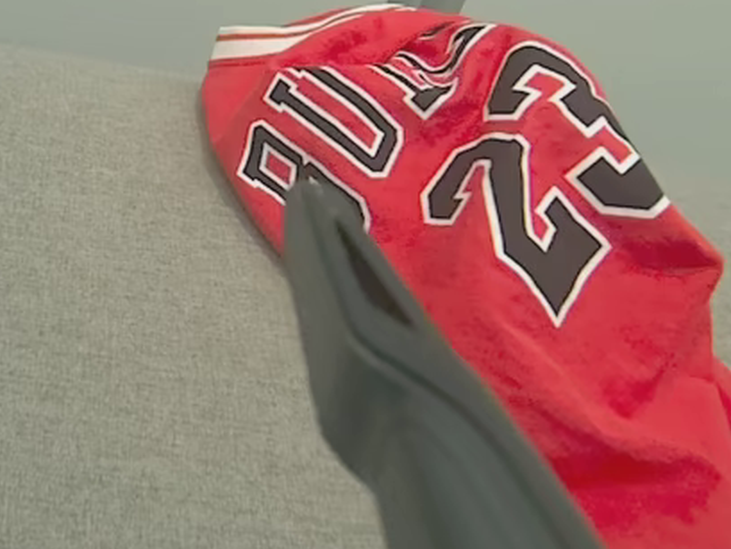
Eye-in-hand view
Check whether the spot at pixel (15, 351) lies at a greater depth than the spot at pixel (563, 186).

No

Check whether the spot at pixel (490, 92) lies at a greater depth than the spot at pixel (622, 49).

No

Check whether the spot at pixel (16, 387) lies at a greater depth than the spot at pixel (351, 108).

No

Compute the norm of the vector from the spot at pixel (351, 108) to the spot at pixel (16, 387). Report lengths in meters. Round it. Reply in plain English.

Measured in 3D, the distance from the spot at pixel (351, 108) to the spot at pixel (16, 387) is 0.17 m.

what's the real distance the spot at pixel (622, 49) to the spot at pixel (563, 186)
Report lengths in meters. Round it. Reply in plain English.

The 3D distance between the spot at pixel (622, 49) and the spot at pixel (563, 186) comes to 0.55 m.

